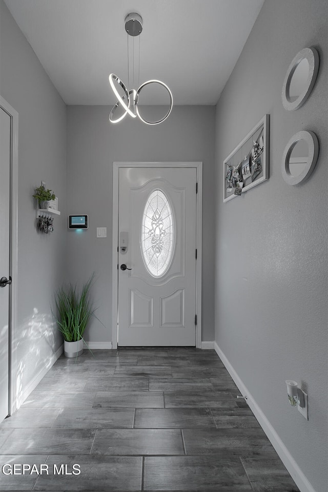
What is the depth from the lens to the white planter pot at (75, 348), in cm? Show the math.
Edge pixels: (63, 347), (83, 347)
Physical span across the view ≈ 20.7 cm
Span in the image = 83 - 63 = 20 px
Focal length ≈ 290 px
Distance from the camera = focal length * physical span / span in the image = 290 * 20.7 / 20 = 300.1 cm
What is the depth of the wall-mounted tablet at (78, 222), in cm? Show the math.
Edge pixels: (68, 222), (88, 222)
Physical span across the view ≈ 22.2 cm
Span in the image = 88 - 68 = 20 px
Distance from the camera = focal length * physical span / span in the image = 290 * 22.2 / 20 = 321.9 cm
